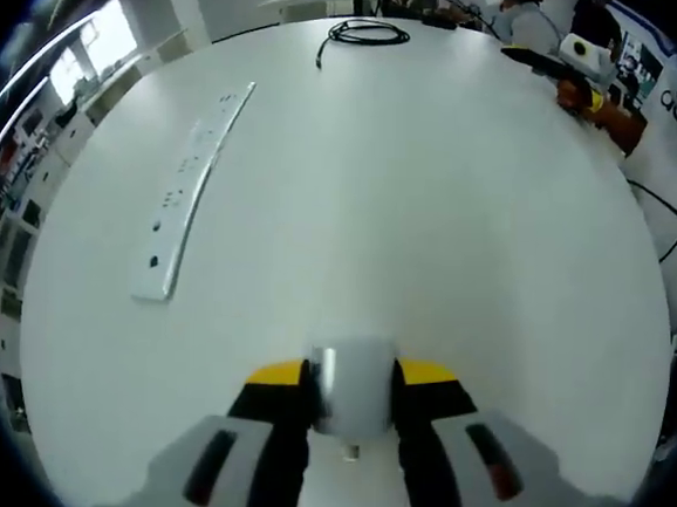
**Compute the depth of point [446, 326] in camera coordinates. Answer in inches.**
The depth is 5.2 inches.

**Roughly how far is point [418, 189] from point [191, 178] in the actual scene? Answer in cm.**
About 20.7 centimeters.

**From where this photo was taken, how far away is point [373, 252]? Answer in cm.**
I'd estimate 15.6 centimeters.

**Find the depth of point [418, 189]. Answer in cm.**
Its depth is about 17.3 centimeters.

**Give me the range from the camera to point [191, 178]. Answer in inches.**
Looks like 8.0 inches.

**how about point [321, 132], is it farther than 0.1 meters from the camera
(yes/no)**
yes

